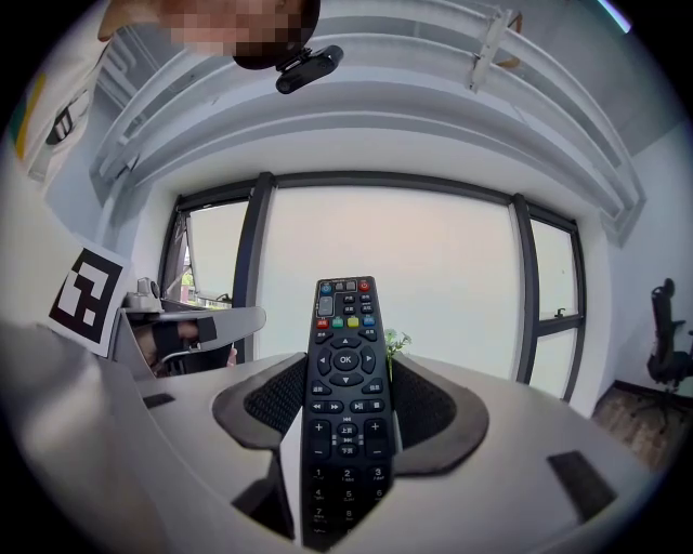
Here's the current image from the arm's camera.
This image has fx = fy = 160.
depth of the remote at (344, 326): 106 mm.
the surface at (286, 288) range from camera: 836 mm.
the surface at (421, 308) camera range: 779 mm.
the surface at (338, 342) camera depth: 100 mm.
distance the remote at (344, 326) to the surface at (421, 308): 783 mm.
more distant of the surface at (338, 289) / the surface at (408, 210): The surface at (408, 210).
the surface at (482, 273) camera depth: 778 mm.
